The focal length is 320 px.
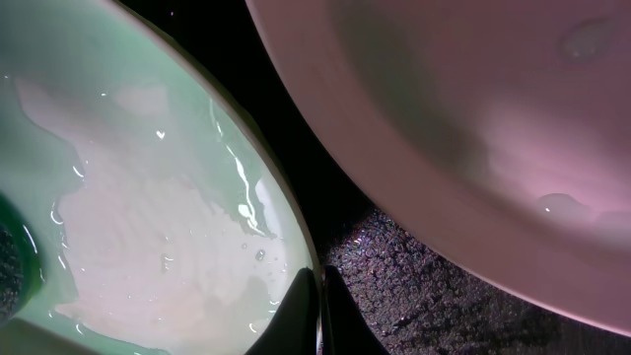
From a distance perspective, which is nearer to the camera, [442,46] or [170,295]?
[442,46]

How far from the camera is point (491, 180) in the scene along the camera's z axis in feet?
0.242

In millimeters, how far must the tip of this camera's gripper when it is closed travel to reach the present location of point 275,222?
24

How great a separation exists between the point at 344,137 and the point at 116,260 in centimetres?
10.0

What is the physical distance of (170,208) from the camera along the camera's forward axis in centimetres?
10.2

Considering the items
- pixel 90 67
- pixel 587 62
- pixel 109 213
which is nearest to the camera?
pixel 587 62

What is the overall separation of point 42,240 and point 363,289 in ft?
0.401

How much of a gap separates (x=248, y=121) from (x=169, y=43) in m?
0.027

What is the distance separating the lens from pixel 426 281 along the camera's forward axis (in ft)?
0.336

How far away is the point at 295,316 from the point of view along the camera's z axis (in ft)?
0.214

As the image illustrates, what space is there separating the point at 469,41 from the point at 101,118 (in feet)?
0.325

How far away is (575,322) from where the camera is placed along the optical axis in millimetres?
99

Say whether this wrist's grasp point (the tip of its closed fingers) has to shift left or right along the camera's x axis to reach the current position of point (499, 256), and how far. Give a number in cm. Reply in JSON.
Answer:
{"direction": "right", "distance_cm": 4.3}

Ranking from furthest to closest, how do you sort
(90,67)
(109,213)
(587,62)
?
(109,213) > (90,67) > (587,62)

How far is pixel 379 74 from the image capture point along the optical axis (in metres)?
0.069

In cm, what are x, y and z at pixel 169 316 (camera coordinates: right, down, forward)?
(-5.5, 5.4, 12.3)

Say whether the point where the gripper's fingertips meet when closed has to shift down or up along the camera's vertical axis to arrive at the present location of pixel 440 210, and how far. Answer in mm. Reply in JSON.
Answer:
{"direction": "up", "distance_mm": 27}

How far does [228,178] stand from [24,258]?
0.329 feet

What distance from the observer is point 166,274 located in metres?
0.115

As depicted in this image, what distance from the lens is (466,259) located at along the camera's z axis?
0.237 feet

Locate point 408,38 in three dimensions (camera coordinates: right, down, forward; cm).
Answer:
(2.0, -2.8, 6.5)

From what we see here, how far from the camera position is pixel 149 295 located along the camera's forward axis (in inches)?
4.76

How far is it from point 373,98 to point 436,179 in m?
0.024

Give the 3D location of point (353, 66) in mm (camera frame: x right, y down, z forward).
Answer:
(9, -23, 67)

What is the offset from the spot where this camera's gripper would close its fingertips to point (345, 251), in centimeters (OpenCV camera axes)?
(1.1, -1.0, 0.9)

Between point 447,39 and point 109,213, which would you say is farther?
point 109,213
